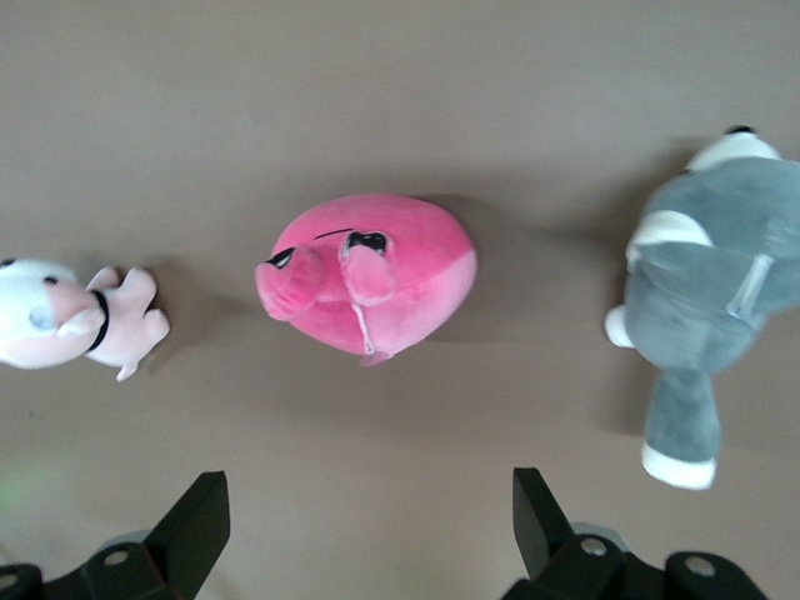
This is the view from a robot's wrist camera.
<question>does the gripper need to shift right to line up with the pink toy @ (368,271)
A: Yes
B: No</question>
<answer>B</answer>
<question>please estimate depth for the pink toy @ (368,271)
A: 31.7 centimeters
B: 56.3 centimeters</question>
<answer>A</answer>
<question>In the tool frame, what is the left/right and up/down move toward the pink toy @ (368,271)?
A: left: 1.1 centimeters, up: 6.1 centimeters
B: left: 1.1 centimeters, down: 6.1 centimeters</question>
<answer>A</answer>
